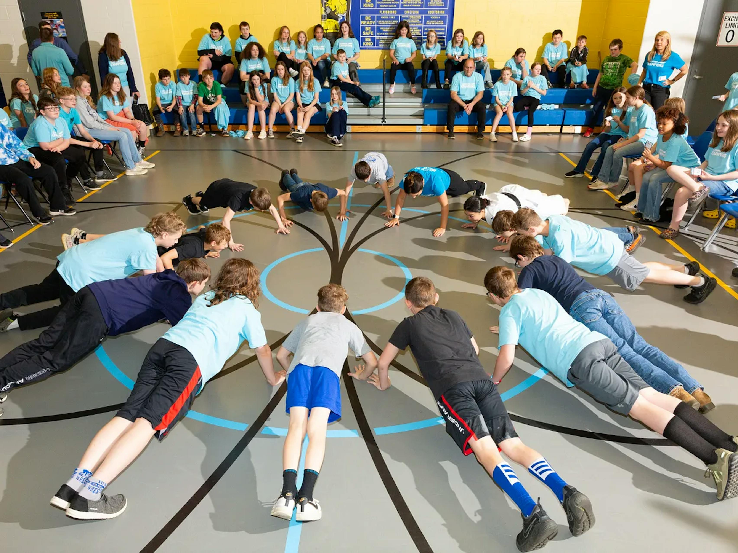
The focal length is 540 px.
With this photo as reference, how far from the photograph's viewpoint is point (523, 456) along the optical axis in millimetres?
3050

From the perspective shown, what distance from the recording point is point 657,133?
7.73 meters

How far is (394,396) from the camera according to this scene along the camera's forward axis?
391cm

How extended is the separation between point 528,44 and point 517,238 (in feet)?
30.3

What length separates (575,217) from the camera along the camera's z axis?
6902 mm

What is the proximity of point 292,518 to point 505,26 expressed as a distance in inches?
462

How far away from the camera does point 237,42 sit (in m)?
11.5

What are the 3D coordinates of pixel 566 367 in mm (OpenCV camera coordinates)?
(1278, 591, 3531)

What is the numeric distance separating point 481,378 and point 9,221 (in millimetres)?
6345

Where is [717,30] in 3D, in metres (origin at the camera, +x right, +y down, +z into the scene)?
(6.26, -4.43, 9.86)

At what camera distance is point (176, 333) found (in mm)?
3385

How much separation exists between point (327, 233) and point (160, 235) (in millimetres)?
2397

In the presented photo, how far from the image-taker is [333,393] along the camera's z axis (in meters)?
3.25

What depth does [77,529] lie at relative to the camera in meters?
2.91

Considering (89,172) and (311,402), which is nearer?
(311,402)

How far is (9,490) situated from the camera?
123 inches

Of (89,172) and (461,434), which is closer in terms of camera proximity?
(461,434)

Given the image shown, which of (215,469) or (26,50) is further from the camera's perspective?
(26,50)

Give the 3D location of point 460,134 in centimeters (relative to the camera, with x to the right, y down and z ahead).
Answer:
(185, -288, 1098)

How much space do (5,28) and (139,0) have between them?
2602 mm

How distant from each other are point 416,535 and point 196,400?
5.97 ft

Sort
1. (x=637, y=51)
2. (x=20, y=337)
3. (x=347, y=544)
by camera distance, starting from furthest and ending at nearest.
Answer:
1. (x=637, y=51)
2. (x=20, y=337)
3. (x=347, y=544)

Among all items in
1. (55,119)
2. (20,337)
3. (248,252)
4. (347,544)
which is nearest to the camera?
(347,544)
